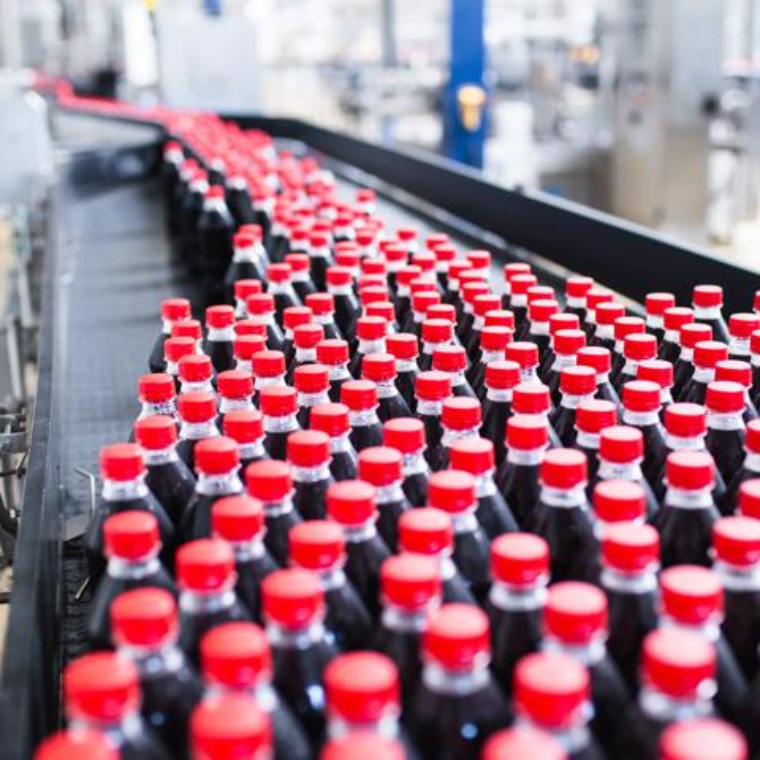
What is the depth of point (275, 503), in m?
0.96
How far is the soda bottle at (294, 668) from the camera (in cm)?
77.4
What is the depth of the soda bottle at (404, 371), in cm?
141.3
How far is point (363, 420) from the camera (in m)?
1.22
